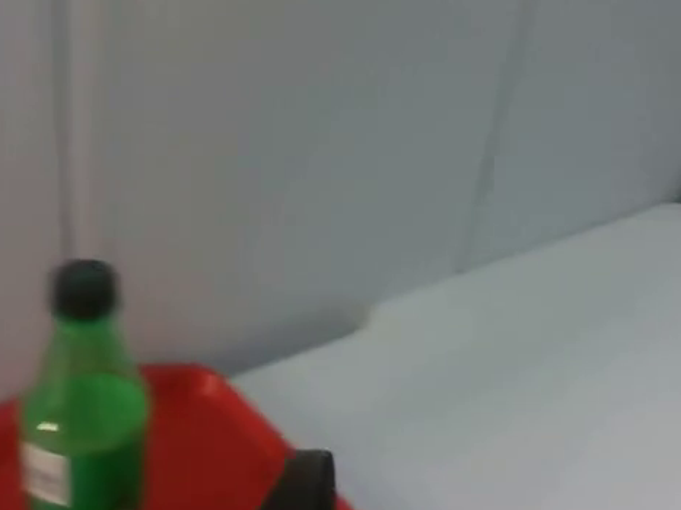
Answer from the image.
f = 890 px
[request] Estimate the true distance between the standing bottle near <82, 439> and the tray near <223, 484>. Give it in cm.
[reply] 21.0
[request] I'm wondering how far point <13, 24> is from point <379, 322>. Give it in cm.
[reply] 43.3
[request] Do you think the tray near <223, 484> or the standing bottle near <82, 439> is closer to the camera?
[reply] standing bottle
